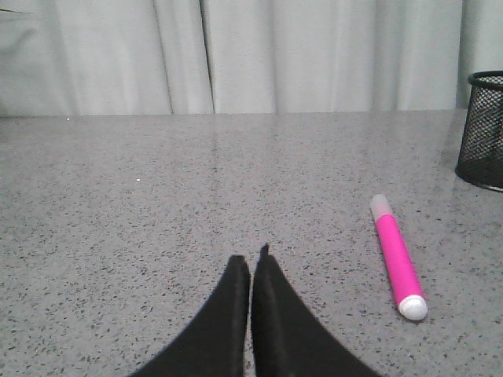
Prompt: The pen at column 409, row 296, left of the hand or right of it?
1: left 2: right
Response: 2

Prompt: Tell me whether the pen at column 409, row 296 is above or below the gripper axis in the wrist view, and how far.
1: up 2.7 inches 2: down 2.7 inches
Response: 2

